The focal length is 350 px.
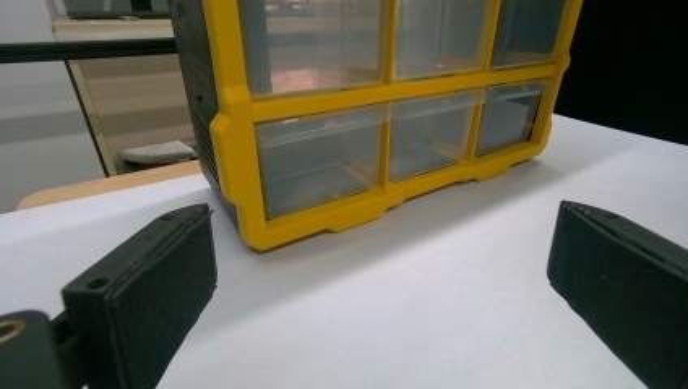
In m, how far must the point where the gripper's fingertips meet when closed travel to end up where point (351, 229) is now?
0.203

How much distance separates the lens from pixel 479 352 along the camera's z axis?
204mm

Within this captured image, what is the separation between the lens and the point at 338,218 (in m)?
0.303

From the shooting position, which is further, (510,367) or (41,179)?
(41,179)

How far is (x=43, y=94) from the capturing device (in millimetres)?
1124

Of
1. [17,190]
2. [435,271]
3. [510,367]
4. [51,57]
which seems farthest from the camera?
[17,190]

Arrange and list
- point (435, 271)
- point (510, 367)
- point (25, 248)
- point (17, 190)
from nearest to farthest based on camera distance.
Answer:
point (510, 367) < point (435, 271) < point (25, 248) < point (17, 190)

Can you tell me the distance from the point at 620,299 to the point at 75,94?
1.503 metres

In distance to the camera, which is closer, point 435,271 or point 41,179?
point 435,271

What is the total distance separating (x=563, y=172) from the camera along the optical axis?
16.48 inches

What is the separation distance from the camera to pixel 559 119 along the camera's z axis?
2.012 feet

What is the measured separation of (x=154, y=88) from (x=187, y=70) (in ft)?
3.912

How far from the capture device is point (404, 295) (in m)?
0.243

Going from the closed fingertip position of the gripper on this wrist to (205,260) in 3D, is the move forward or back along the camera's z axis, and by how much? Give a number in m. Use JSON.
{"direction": "back", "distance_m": 0.029}

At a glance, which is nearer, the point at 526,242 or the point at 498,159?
the point at 526,242

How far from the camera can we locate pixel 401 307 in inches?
9.23

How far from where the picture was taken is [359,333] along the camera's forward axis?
0.709 ft

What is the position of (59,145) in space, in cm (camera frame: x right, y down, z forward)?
(-97.8, -17.0, 119.7)

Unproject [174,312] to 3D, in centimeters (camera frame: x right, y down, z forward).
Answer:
(-3.5, 2.4, 7.2)

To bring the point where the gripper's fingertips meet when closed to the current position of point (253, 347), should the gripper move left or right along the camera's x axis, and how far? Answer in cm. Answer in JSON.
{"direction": "left", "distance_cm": 6.3}

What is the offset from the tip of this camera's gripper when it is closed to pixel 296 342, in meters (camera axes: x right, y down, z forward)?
(-0.038, 0.081, 0.096)

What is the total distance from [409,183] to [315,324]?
0.174 m

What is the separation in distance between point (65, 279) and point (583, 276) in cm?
31.9

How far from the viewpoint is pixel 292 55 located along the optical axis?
23.8 cm

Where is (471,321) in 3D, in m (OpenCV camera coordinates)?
(0.081, 0.081, 0.223)

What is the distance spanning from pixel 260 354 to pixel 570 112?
1131 millimetres

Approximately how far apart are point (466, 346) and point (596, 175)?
1.062 ft
